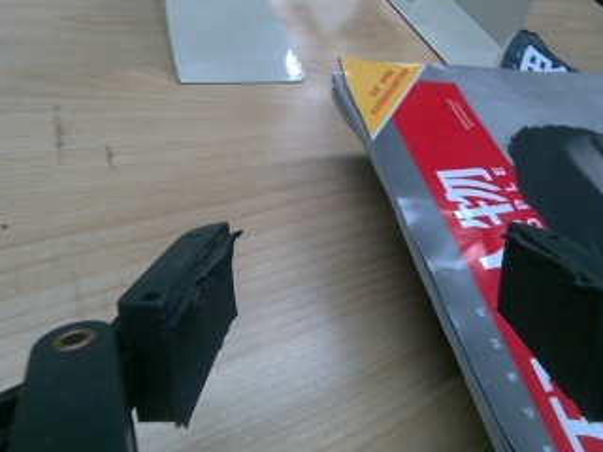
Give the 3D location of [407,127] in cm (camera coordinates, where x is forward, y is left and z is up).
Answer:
(18.1, -4.8, 4.5)

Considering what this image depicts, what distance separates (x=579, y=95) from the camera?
0.23 meters

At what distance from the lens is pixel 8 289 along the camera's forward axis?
0.16m

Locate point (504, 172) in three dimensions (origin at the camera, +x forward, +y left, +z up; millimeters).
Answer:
(177, -91, 24)

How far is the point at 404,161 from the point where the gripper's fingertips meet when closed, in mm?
72

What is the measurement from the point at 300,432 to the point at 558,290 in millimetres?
113

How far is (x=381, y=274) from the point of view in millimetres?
202

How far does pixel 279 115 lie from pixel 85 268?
0.455 ft

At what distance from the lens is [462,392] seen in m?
0.18

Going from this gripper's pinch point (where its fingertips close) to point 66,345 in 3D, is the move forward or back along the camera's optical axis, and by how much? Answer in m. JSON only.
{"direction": "back", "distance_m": 0.048}

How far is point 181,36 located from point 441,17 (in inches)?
9.83

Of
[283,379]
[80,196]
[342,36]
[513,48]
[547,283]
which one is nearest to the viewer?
[547,283]

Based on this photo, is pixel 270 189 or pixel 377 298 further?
pixel 270 189

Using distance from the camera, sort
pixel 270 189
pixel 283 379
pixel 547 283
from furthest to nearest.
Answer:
pixel 270 189 > pixel 283 379 > pixel 547 283

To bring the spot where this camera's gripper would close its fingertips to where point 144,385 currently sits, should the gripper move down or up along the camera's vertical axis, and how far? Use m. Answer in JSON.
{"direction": "down", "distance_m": 0.020}

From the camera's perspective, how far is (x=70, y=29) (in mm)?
250

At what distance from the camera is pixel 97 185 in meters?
0.19

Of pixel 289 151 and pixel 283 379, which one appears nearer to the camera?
pixel 283 379

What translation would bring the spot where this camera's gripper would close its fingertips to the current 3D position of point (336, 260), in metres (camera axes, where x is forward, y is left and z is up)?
(0.089, -0.001, -0.011)

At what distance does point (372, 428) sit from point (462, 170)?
11.3cm

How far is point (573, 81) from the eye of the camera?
9.43 inches

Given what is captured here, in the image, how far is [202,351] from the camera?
0.258 feet

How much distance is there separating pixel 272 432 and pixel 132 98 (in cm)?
18.6

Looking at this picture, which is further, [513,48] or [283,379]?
[513,48]

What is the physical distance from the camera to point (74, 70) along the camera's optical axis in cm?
23.2

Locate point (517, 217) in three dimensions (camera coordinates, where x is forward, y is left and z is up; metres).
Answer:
(0.163, -0.089, 0.004)

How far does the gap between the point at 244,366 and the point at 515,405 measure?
0.10 meters
